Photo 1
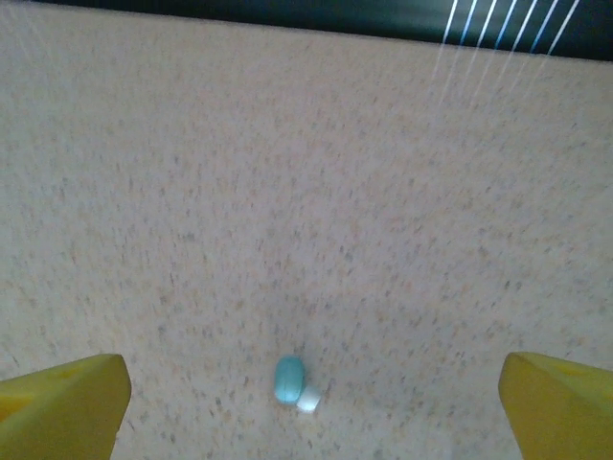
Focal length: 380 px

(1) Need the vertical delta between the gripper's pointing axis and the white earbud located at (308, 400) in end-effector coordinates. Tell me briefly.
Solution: Around 7.5 centimetres down, I think.
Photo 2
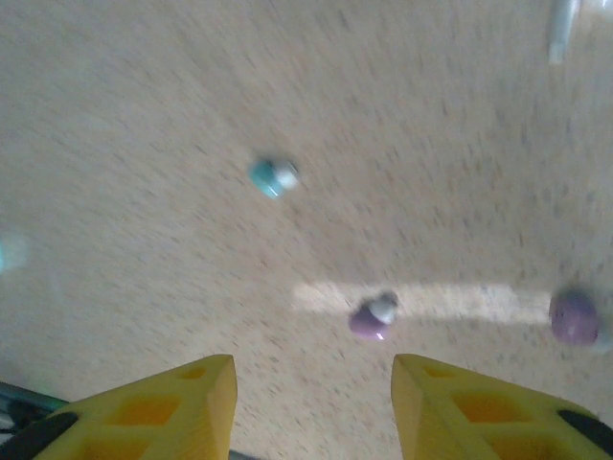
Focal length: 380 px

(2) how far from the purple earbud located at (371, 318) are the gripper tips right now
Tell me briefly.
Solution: About 11.5 centimetres.
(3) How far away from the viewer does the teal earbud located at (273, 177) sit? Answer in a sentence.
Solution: I'd estimate 20.4 centimetres.
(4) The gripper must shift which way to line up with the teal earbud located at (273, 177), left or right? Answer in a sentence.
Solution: It's left for the teal earbud located at (273, 177).
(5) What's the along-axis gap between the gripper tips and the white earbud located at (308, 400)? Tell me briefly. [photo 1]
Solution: About 5.4 centimetres, forward only.
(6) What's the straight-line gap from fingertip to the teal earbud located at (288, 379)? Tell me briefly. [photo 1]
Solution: 8.7 centimetres, roughly.
